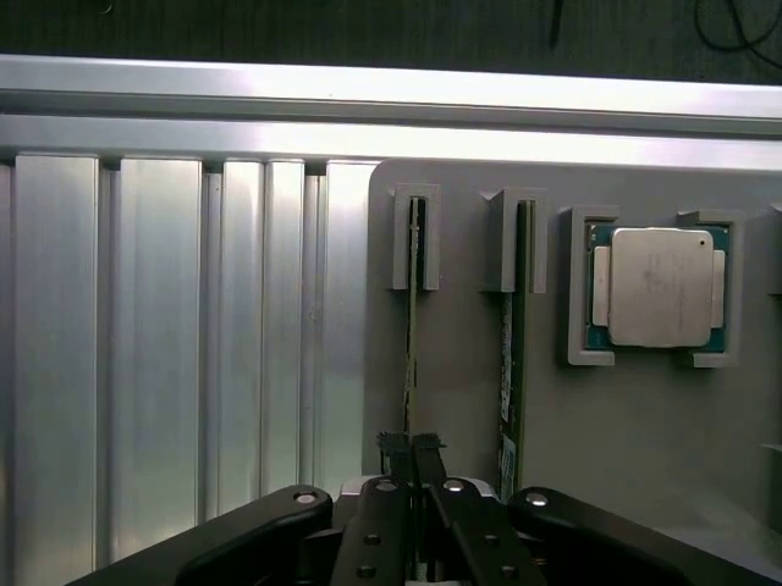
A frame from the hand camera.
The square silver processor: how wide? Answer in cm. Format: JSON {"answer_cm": 3.9}
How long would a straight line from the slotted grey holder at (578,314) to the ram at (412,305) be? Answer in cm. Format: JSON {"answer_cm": 6.3}
